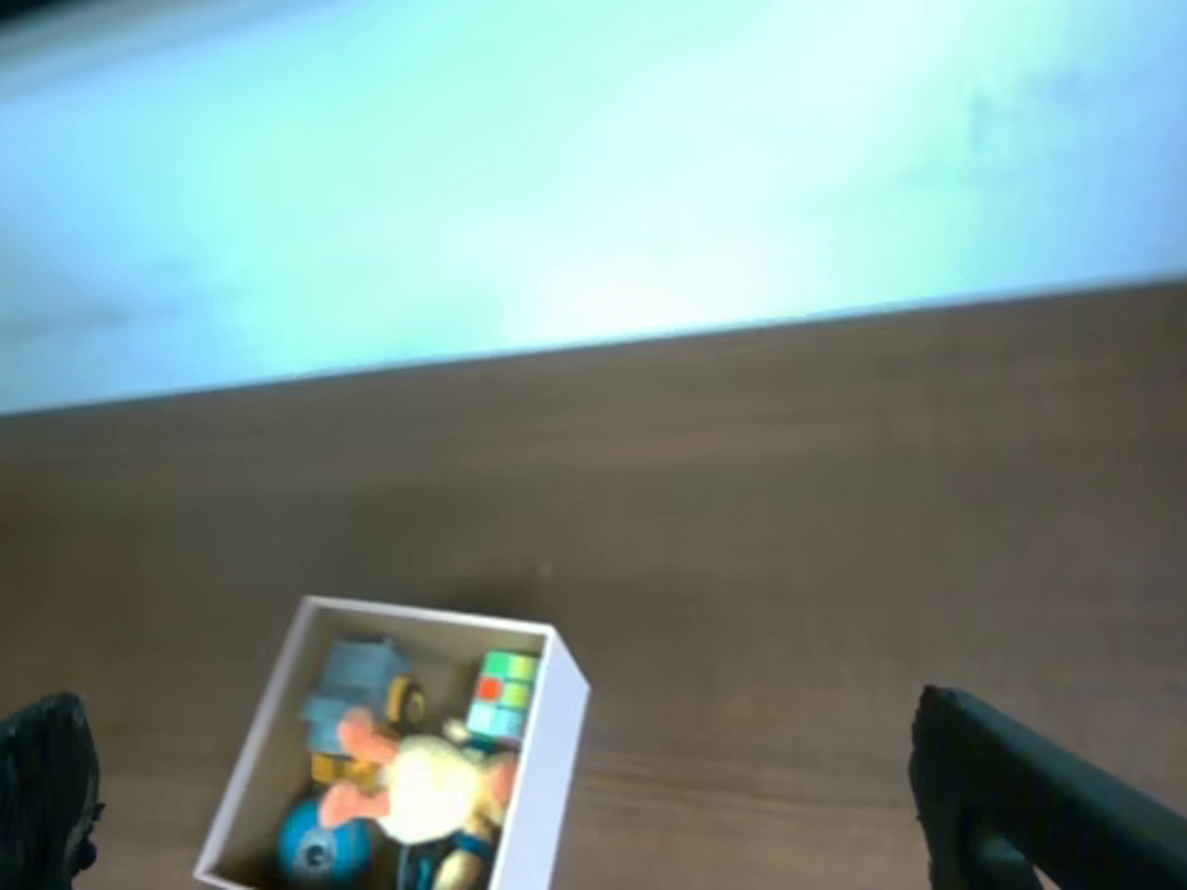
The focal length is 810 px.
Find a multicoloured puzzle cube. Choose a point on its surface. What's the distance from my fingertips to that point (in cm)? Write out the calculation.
Where the fingertips would meet: pixel (480, 736), depth ≈ 9.5 cm
Multicoloured puzzle cube: pixel (503, 693), depth ≈ 53.5 cm
Ahead = object depth − fingertip depth = 53.5 − 9.5 = 44.0 cm
Right of the fingertips ≈ 1.4 cm
Down from the fingertips ≈ 13.3 cm
Distance = √(ahead² + right² + down²) = √(44.0² + 1.4² + 13.3²) = 46.0 cm
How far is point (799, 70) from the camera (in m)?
0.546
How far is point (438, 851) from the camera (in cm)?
49.9
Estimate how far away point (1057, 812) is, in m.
0.070
